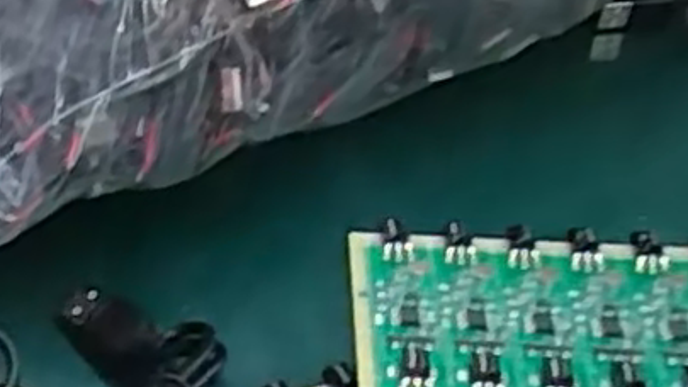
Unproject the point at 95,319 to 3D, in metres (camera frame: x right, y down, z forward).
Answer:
(-0.068, 0.035, 0.291)

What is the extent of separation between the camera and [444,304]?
0.236 m

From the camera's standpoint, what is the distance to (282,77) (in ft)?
1.037

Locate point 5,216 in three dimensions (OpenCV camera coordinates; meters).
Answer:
(-0.087, 0.006, 0.268)

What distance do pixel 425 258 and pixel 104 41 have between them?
10.1 cm

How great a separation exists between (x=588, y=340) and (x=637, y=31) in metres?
0.251

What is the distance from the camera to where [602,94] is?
1.394ft

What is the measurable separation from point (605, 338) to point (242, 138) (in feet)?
0.414

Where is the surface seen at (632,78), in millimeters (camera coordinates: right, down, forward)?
(110, -45, 437)

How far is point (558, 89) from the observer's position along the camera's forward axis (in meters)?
0.407

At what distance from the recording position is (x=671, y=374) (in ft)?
0.744

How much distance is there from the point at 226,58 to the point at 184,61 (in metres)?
0.021

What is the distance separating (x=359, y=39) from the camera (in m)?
0.333

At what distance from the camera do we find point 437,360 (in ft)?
0.730

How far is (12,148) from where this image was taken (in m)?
0.273

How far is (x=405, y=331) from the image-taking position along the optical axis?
0.749 ft
